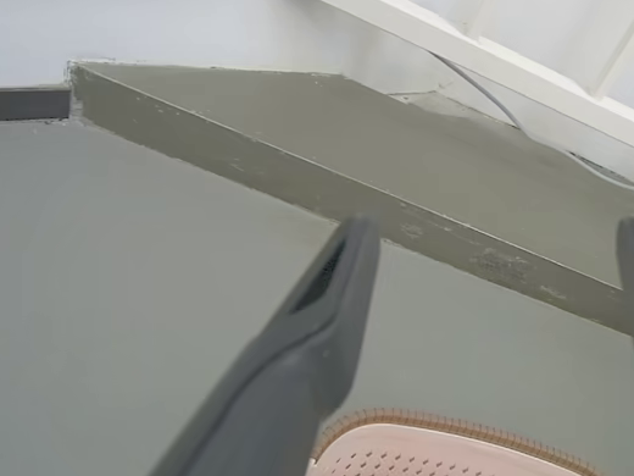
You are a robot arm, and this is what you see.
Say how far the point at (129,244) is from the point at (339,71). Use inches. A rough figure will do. Around 17 inches.
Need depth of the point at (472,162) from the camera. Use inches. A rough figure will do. 34 inches.
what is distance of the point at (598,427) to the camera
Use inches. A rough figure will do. It's 26 inches away.
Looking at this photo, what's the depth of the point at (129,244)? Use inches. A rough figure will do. About 28 inches.
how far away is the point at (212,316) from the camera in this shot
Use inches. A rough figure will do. Roughly 26 inches.
